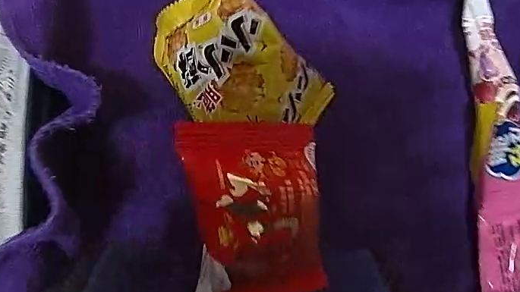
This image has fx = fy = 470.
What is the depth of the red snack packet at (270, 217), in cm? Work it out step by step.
True span ≈ 4.2 cm
Edges: (198, 225), (317, 213)
Apparent span = √((317 − 198)² + (225 − 213)²) = 120 px
Distance from the camera = focal length × true span / apparent span = 470 × 4.2 / 120 = 16.4 cm
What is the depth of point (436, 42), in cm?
26.7
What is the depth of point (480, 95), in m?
0.234
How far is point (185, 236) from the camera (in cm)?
17.5
